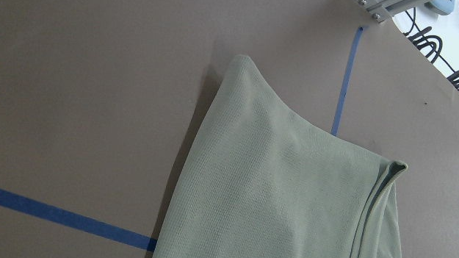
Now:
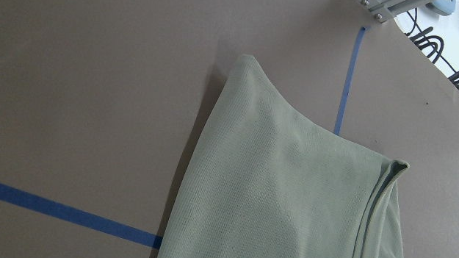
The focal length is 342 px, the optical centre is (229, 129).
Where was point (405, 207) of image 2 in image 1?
[403, 208]
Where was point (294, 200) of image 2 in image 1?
[291, 201]
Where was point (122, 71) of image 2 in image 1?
[115, 72]
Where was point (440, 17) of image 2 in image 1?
[439, 16]
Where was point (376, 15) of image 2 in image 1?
[374, 14]
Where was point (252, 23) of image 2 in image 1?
[248, 23]
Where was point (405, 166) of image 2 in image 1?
[404, 167]
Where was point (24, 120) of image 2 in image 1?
[16, 122]
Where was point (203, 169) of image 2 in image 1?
[198, 171]
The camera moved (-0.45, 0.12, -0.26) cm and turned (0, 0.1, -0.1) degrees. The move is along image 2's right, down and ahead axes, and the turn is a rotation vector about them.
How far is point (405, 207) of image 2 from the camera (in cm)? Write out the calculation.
In image 1: (403, 208)
Lens distortion: small
Corrected for the turn = (403, 208) rotated by (0, -0.1, 0.1) degrees = (402, 208)
Disparity in x = 402 − 405 = -3 px, too small to triangulate
Depth ≈ 48.5 cm
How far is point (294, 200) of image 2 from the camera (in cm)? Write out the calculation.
In image 1: (291, 201)
Lens distortion: small
Corrected for the turn = (291, 201) rotated by (0, -0.1, 0.1) degrees = (290, 201)
Disparity in x = 290 − 294 = -4 px, too small to triangulate
Depth ≈ 36.3 cm
